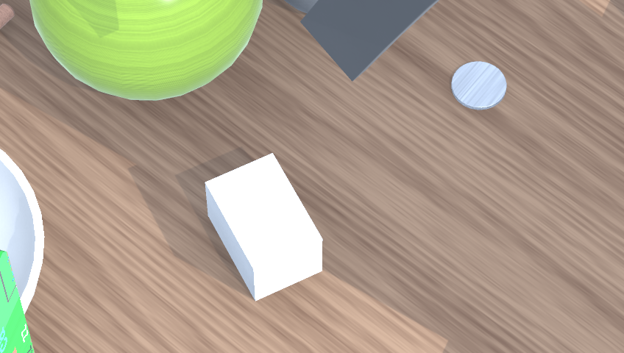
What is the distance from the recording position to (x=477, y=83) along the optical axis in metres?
0.761

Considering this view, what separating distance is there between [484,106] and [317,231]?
3.59 inches

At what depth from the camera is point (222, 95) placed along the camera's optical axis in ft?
2.498

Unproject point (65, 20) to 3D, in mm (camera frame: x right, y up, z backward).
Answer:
(-85, 54, -710)

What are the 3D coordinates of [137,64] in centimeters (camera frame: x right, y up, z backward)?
(-6.0, 3.9, -71.1)

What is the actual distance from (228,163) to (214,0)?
0.068 m

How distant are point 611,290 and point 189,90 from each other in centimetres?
16.4

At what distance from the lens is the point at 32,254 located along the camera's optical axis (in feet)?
2.285

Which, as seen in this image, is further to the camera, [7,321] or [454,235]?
[454,235]

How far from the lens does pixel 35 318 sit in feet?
2.347

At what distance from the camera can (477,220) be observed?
73.5 cm

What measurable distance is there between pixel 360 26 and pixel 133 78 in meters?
0.225

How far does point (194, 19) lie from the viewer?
2.315ft

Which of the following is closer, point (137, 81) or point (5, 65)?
point (137, 81)

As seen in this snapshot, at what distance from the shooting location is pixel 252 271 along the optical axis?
702 millimetres

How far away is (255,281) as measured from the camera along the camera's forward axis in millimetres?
706

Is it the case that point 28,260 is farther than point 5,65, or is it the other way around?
point 5,65

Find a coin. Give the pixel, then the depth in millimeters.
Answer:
[478, 85], 761 millimeters
